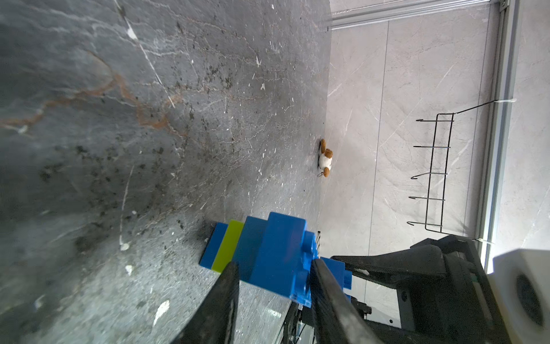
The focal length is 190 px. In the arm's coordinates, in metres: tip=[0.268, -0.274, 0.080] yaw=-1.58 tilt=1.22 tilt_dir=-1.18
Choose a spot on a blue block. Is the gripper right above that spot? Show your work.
Blue block: at (207, 261)
Spot straight below the gripper: (174, 247)
Offset right in the image ≈ 0.022 m
Offset up in the image ≈ -0.019 m
Image right, in the arm's axes = (cos(yaw), sin(yaw)) = (cos(-1.58), sin(-1.58)) = (-0.009, -1.000)
Image up, in the arm's axes = (-sin(yaw), cos(yaw)) = (1.000, -0.009)
Move = offset right * image right + offset up * image up = 0.022 * (-0.009, -1.000) + (-0.019) * (1.000, -0.009) = (-0.019, -0.022) m
Goal = tip + move = (0.268, -0.274) + (-0.019, -0.022) = (0.249, -0.296) m
Distance to move = sqrt((-0.019)^2 + (-0.022)^2) = 0.029 m
Lined up (within 0.02 m)? 0.029 >= 0.02, so no
